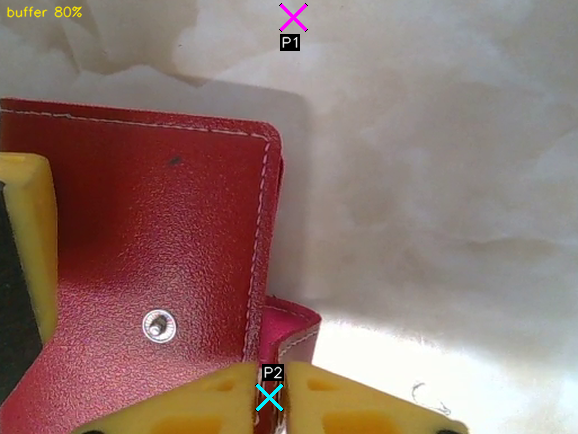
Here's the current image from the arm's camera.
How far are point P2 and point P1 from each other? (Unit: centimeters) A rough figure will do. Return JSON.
{"estimate_cm": 9}
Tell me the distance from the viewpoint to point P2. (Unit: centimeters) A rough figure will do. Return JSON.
{"estimate_cm": 9}
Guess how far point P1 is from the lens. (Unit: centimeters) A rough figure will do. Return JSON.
{"estimate_cm": 11}
